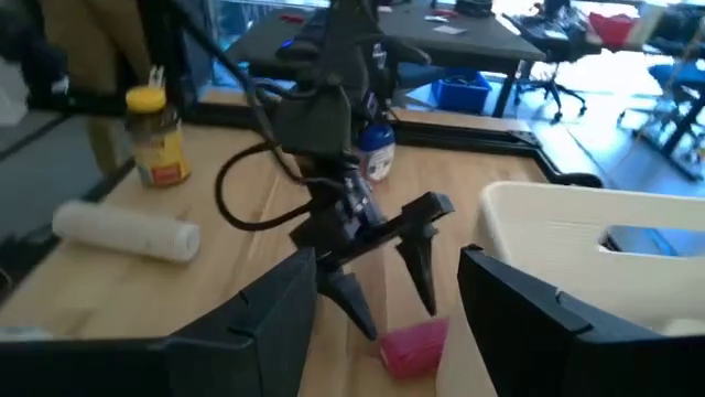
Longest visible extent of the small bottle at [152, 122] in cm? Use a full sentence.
At its longest, the small bottle at [152, 122] measures roughly 14.4 cm.
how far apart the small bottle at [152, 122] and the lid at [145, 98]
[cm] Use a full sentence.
distance from the small bottle at [152, 122] to the lid at [145, 98] is roughly 3.3 cm
